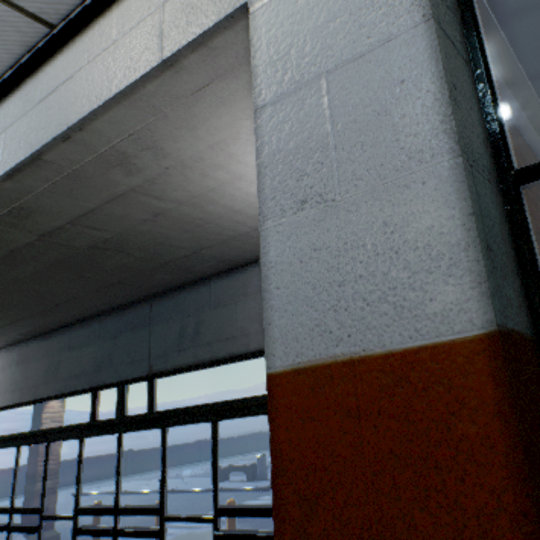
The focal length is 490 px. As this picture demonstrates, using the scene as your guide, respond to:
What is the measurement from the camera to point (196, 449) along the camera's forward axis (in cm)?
3903

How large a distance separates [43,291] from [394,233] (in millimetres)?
6551

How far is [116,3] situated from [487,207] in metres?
3.00

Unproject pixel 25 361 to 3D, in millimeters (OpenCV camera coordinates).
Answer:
(-4310, 1606, 9944)

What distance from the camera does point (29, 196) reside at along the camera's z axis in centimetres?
430

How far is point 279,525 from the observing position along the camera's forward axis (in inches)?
53.3

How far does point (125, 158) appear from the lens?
12.3 ft

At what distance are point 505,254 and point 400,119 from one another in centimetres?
48

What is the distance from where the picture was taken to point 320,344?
136 cm

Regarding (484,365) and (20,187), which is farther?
(20,187)

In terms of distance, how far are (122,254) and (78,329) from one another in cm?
367

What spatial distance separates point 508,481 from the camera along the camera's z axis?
96 cm

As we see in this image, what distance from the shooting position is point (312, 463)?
4.30 feet

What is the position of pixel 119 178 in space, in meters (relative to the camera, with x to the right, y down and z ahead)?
(-1.13, -0.73, 4.04)

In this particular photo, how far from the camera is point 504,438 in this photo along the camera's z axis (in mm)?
982

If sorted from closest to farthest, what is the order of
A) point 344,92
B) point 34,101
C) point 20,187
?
point 344,92 → point 34,101 → point 20,187

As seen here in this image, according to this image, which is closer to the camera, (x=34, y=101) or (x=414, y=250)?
(x=414, y=250)

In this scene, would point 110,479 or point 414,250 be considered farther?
point 110,479

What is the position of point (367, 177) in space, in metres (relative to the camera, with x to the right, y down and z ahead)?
(0.28, -0.27, 1.34)

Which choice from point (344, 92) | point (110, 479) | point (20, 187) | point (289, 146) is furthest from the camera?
point (110, 479)

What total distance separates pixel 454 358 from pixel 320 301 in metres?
0.42

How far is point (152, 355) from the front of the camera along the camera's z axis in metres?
7.39

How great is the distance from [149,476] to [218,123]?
31058mm
